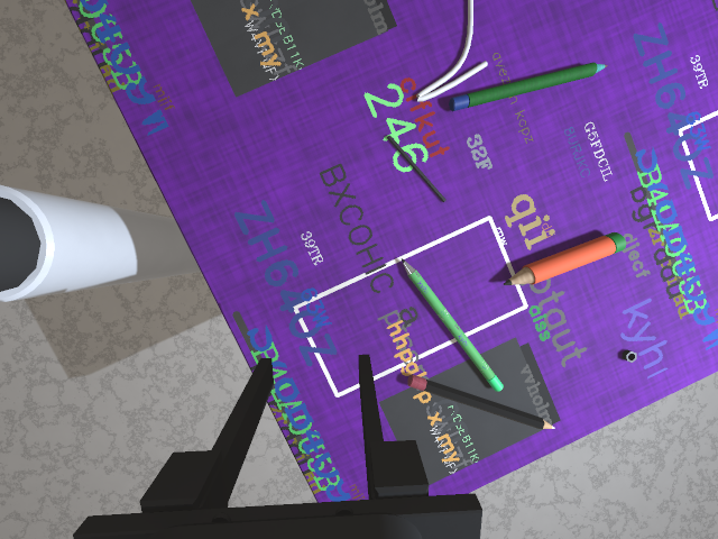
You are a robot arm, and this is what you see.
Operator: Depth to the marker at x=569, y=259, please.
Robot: 26 centimetres
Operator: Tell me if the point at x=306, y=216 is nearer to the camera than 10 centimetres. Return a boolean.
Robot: false
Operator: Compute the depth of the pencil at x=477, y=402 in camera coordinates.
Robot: 27 centimetres
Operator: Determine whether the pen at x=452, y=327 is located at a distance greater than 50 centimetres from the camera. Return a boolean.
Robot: false
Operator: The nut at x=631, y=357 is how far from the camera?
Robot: 29 centimetres
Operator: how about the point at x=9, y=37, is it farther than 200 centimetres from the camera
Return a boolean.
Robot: false
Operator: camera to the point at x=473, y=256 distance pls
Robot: 27 centimetres
